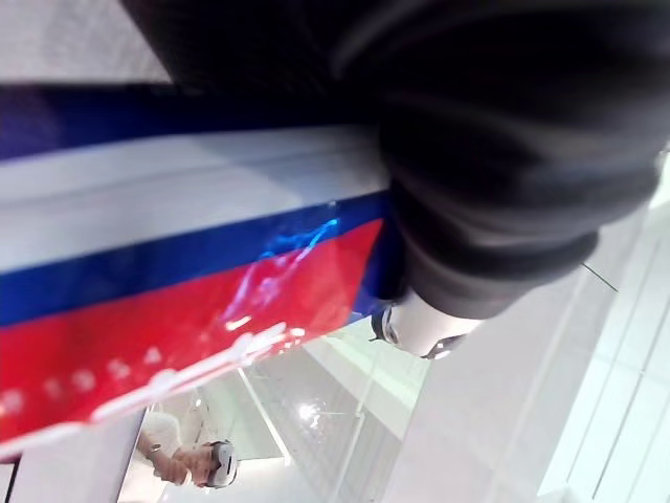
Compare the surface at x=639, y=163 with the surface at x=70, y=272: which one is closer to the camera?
The surface at x=639, y=163
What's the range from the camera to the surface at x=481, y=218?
7.2 cm
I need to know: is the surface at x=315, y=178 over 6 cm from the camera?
Yes
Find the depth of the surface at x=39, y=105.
7.9 cm
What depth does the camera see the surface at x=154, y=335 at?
9.0 cm
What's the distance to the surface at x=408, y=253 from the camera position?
9.9 cm
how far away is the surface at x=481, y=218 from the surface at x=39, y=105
11.2 cm
